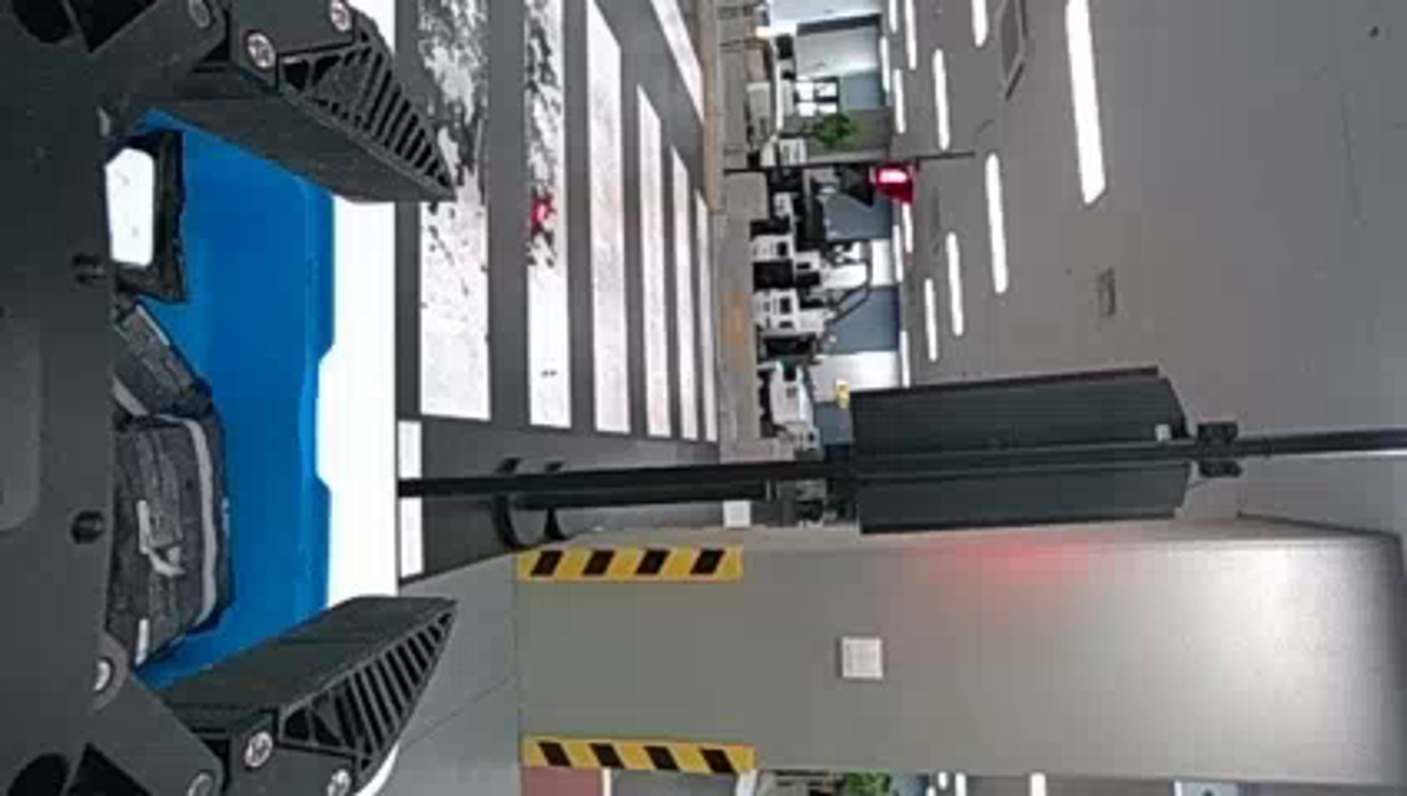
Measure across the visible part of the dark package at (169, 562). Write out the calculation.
Real size ≈ 12.3 cm
Edge pixels: (169, 419), (169, 648)
Size in the image = 648 - 419 = 229 px
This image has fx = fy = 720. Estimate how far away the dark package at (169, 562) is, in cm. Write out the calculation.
Depth = focal length · real size / size in the image = 720 · 12.3 / 229 = 38.7 cm
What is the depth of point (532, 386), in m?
2.763
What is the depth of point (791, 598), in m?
2.331
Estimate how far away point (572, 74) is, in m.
3.363
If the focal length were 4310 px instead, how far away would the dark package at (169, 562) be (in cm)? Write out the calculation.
Depth = focal length · real size / size in the image = 4310 · 12.3 / 229 = 231.5 cm
